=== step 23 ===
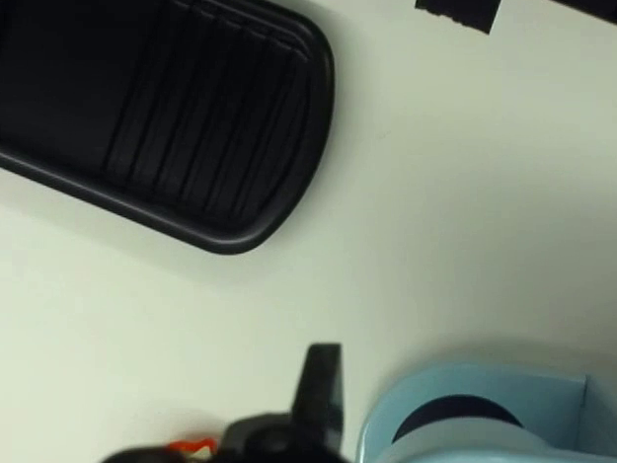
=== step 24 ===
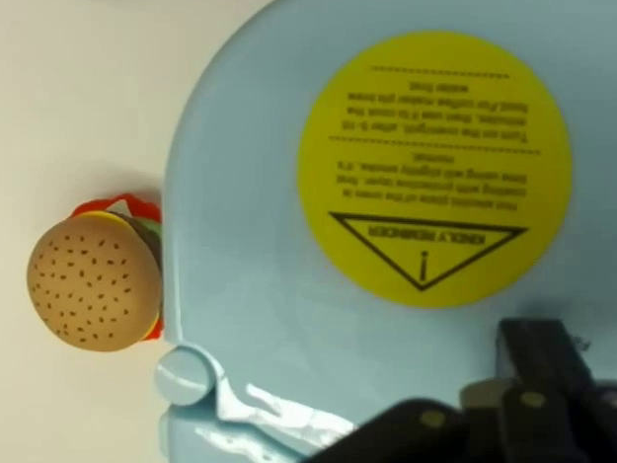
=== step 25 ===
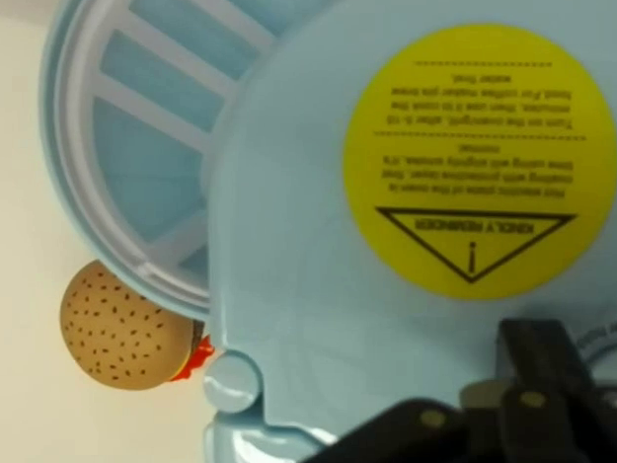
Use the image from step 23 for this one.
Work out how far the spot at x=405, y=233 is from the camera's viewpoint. around 46.7 cm
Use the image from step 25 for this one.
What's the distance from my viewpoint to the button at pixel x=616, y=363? around 16.4 cm
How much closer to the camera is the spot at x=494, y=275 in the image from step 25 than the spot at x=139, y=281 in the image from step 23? 32.5 cm
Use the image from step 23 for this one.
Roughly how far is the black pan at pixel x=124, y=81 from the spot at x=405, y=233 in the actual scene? around 20.7 cm
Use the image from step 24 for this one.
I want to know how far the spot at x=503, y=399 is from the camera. around 12.4 cm
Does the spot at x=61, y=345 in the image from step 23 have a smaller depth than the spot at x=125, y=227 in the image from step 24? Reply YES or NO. NO
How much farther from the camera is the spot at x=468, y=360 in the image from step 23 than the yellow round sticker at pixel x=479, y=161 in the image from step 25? 28.4 cm
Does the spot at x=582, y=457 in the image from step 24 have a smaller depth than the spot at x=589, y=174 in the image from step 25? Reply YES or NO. YES
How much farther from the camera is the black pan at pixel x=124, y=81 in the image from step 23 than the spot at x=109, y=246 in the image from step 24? 13.2 cm
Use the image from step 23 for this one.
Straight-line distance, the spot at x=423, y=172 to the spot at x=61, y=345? around 26.7 cm
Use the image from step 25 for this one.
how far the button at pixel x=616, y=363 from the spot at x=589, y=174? around 4.6 cm
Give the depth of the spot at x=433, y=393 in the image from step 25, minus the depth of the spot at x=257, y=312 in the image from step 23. -30.7 cm
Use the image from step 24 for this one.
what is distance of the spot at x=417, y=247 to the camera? around 17.4 cm
